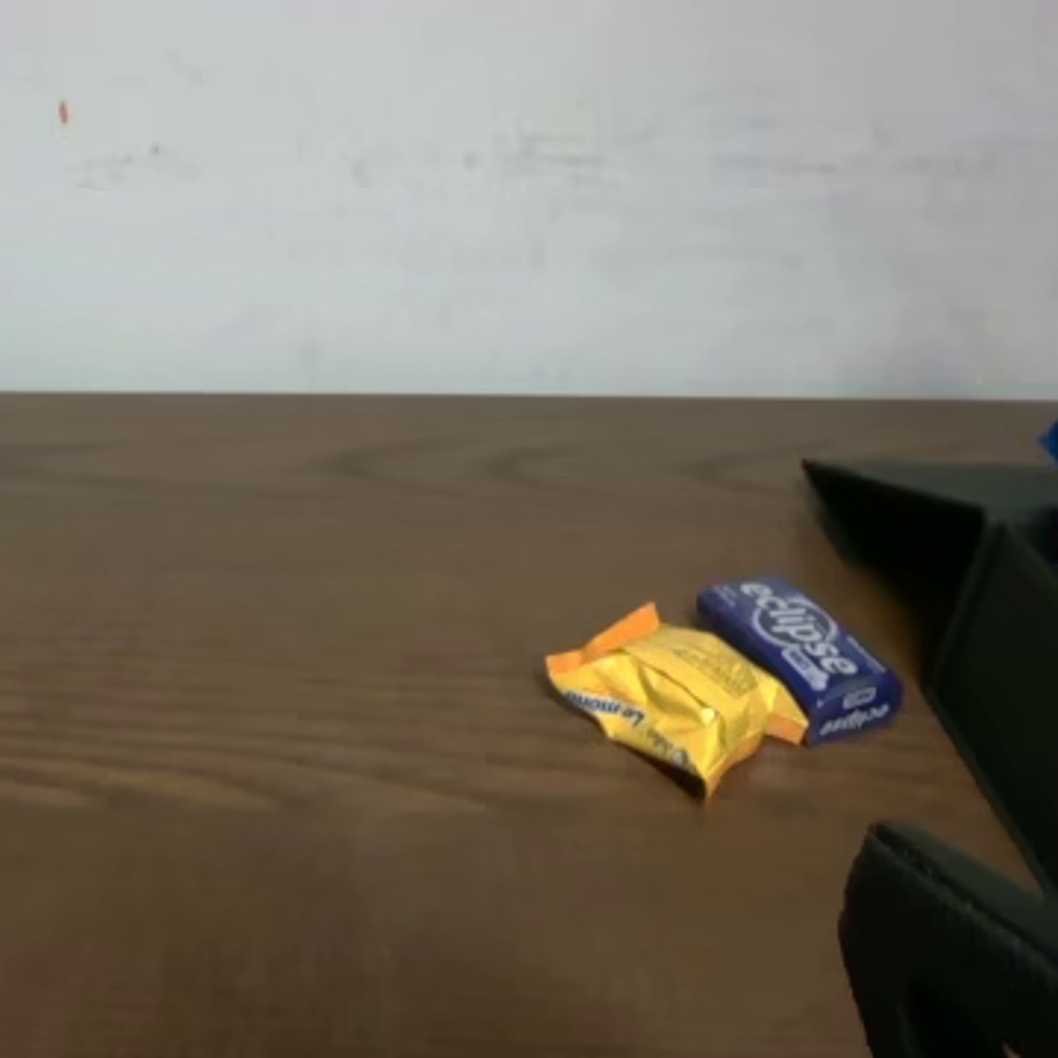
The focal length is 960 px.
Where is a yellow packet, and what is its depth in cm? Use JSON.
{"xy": [674, 695], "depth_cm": 32.9}
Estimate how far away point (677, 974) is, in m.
0.27
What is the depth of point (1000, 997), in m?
0.07
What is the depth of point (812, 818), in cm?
31.6
